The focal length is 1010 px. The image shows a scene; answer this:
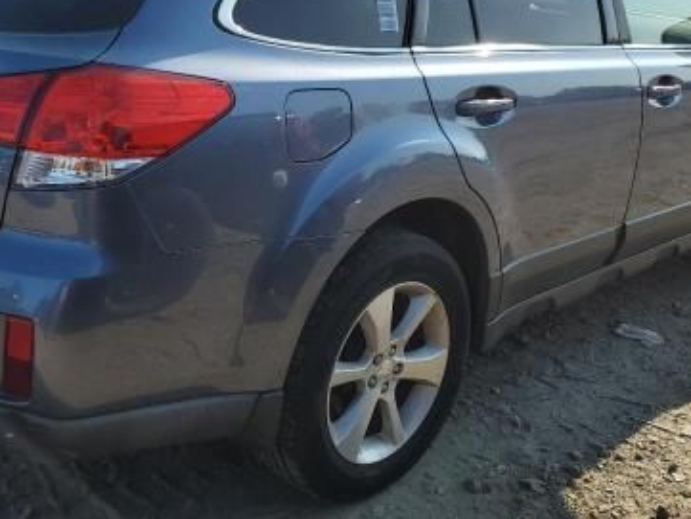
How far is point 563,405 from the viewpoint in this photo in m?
3.70

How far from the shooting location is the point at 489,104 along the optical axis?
2.97m

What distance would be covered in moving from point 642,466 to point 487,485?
0.55 metres

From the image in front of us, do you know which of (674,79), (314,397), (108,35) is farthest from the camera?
(674,79)

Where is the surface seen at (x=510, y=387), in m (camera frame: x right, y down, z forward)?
(0.60, 0.47, 3.79)

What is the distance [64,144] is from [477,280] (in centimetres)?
151

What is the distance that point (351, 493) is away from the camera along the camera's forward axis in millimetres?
2911

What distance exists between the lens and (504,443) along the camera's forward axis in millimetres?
3400

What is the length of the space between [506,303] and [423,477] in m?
0.62

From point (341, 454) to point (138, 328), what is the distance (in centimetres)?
84

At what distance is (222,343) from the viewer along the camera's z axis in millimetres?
2400

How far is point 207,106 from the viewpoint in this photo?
2227 millimetres

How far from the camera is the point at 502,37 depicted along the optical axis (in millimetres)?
3161

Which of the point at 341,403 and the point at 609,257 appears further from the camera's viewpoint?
the point at 609,257

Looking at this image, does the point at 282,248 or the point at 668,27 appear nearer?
the point at 282,248

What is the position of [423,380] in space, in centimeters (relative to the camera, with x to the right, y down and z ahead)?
(23, 35, 304)

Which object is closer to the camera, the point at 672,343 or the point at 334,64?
the point at 334,64

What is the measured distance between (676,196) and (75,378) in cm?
271

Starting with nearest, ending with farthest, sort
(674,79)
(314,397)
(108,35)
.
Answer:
(108,35)
(314,397)
(674,79)

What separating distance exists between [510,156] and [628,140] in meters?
0.74

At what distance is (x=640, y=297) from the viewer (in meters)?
4.74

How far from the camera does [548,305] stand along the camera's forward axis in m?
3.60

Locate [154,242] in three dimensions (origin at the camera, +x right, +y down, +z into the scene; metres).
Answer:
(-0.42, -0.04, 2.19)
